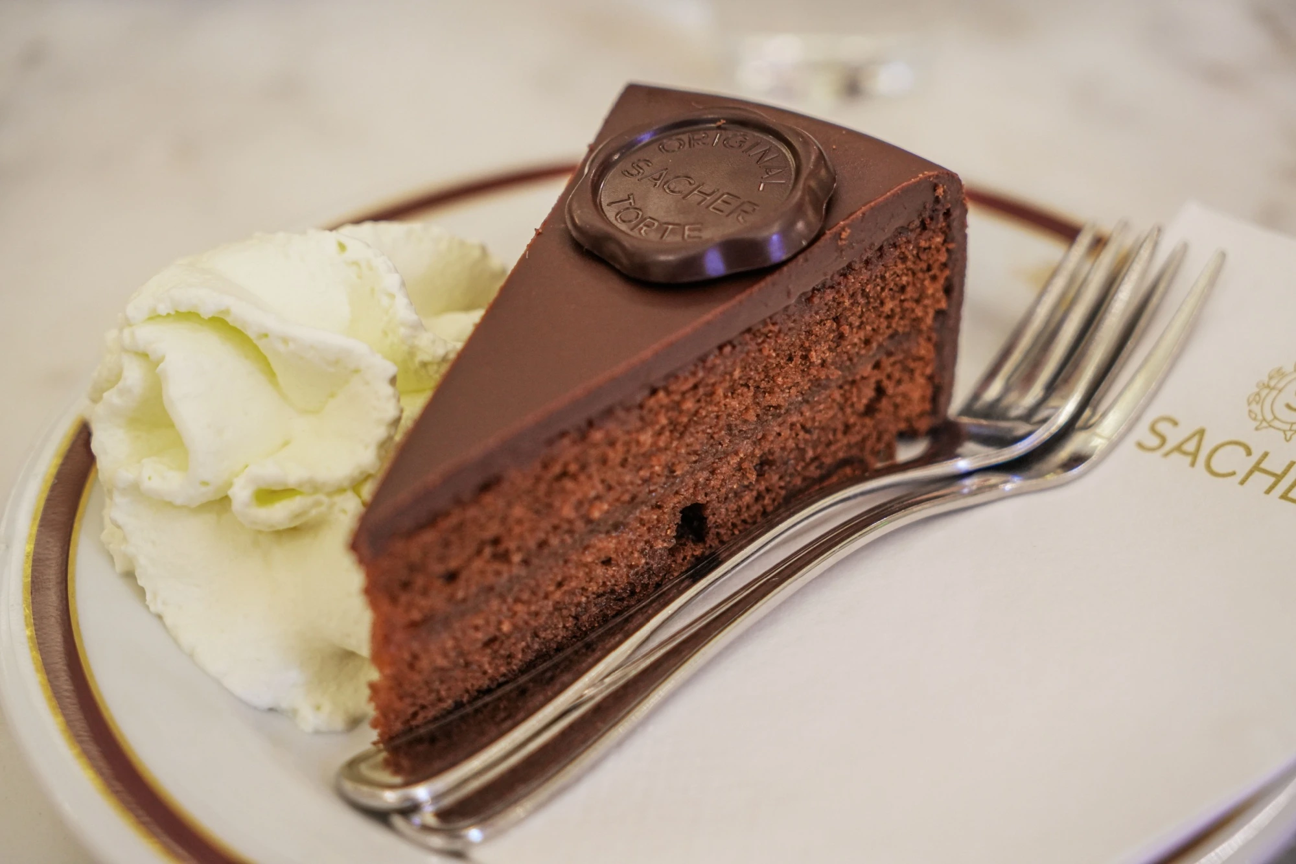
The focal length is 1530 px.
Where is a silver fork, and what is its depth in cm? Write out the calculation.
Position in the image: (965, 444)
Edge pixels: (363, 807), (1179, 256)
Size in the image = √((1179 - 363)² + (807 - 256)²) = 985 px
Actual size ≈ 16.2 cm
Distance = focal length · actual size / size in the image = 1530 · 16.2 / 985 = 25.2 cm
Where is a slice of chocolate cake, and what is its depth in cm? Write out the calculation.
Position in the image: (661, 382)
Edge pixels: (376, 656), (910, 153)
Size in the image = √((910 - 376)² + (656 - 153)²) = 734 px
Actual size ≈ 10.8 cm
Distance = focal length · actual size / size in the image = 1530 · 10.8 / 734 = 22.5 cm
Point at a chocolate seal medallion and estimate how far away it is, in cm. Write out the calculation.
Position in the image: (701, 196)
Edge pixels: (566, 214), (833, 178)
Size in the image = √((833 - 566)² + (214 - 178)²) = 269 px
Actual size ≈ 4.0 cm
Distance = focal length · actual size / size in the image = 1530 · 4.0 / 269 = 22.8 cm
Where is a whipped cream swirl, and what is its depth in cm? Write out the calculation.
Position in the image: (275, 440)
Edge pixels: (212, 673), (337, 230)
Size in the image = √((337 - 212)² + (673 - 230)²) = 460 px
Actual size ≈ 6.7 cm
Distance = focal length · actual size / size in the image = 1530 · 6.7 / 460 = 22.3 cm
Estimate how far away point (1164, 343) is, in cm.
25.2
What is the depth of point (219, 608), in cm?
22.2
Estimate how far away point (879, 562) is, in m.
0.233
